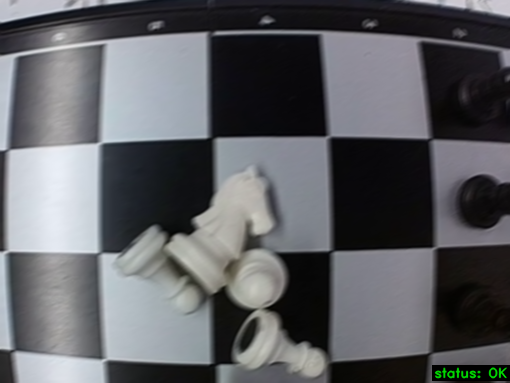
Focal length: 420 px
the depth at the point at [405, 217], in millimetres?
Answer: 113 mm
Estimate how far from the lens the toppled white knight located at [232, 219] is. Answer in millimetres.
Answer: 102 mm
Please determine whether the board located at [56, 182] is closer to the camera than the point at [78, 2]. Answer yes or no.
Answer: Yes
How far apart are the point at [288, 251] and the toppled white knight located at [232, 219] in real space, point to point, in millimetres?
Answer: 19 mm
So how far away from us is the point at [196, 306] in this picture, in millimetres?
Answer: 103 mm
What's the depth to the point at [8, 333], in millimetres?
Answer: 106 mm
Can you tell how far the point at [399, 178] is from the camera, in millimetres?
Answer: 113 mm
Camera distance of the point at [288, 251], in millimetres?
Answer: 111 mm
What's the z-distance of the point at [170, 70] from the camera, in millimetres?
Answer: 114 mm
